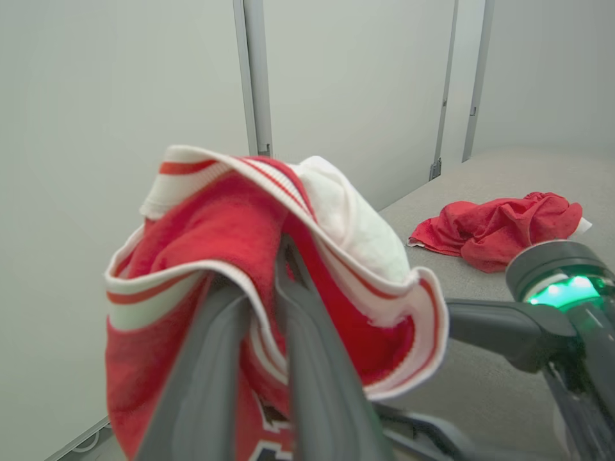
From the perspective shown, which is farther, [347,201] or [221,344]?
[347,201]

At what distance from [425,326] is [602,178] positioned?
0.970 m

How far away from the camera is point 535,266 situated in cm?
15.7

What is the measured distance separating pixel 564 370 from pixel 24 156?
22.38 inches

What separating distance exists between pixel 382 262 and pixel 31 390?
642mm

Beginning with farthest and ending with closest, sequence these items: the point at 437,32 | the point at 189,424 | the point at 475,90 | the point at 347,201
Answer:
the point at 475,90 → the point at 437,32 → the point at 347,201 → the point at 189,424

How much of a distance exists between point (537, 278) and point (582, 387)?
0.048 meters

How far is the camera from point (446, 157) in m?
1.676

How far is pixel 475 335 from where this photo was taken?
12.9cm

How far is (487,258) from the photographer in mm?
475

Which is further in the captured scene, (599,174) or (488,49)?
(488,49)

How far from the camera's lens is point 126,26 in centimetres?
43.6

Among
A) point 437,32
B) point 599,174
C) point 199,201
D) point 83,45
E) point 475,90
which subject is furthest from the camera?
point 475,90

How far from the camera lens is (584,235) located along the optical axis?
1.850 ft

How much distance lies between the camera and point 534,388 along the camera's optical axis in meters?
0.364

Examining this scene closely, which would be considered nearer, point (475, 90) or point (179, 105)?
point (179, 105)

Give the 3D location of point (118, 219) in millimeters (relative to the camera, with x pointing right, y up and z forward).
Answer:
(-325, 18, 506)

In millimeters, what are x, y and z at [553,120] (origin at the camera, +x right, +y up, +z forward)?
(942, 427, 1283)

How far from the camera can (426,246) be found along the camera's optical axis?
0.554 m

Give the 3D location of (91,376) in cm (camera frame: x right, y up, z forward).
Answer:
(-39.9, -27.4, 53.9)

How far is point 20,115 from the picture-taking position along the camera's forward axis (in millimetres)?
364

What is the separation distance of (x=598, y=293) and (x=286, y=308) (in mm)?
136

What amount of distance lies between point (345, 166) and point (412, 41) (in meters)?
0.543
